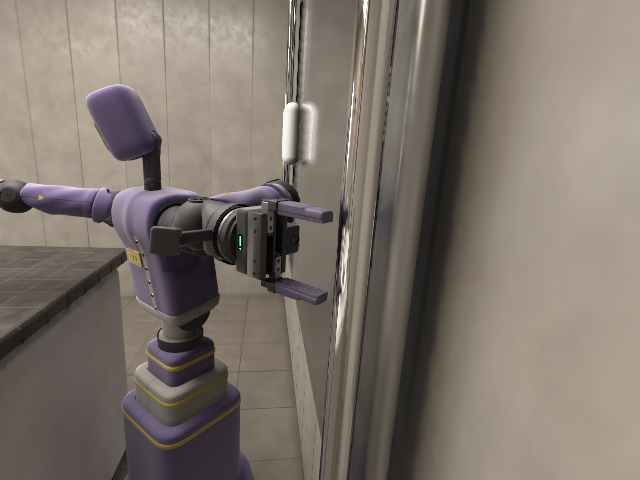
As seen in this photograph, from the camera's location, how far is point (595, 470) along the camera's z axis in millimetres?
188

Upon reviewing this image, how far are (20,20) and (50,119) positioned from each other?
61.4cm

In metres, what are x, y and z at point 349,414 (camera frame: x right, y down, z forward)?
(0.031, 0.182, 0.371)

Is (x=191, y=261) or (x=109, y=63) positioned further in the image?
(x=109, y=63)

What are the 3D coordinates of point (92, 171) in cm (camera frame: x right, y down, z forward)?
(-165.9, -49.9, 259.1)

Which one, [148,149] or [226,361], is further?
[226,361]

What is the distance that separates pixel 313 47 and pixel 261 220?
755 mm

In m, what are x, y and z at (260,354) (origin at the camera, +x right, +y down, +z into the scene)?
(-0.364, 0.701, 2.175)

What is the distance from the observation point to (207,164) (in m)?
2.69

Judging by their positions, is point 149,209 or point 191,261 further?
point 191,261

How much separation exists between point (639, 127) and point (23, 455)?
116.7 cm

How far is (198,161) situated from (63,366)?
1973 mm

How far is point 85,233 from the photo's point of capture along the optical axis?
2.69 m

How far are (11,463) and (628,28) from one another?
116.1 centimetres

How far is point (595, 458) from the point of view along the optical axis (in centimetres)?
18.8

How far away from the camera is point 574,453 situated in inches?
7.91

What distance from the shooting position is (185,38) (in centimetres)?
246.6

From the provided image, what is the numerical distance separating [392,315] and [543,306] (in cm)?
14.3

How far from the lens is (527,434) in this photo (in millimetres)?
237

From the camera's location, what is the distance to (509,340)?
0.26 m

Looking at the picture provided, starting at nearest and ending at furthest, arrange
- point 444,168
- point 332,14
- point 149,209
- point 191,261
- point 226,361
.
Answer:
point 444,168 < point 332,14 < point 149,209 < point 191,261 < point 226,361

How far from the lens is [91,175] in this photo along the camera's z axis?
259.7cm

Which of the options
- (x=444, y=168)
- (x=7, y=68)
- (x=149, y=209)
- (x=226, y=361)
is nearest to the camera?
(x=444, y=168)
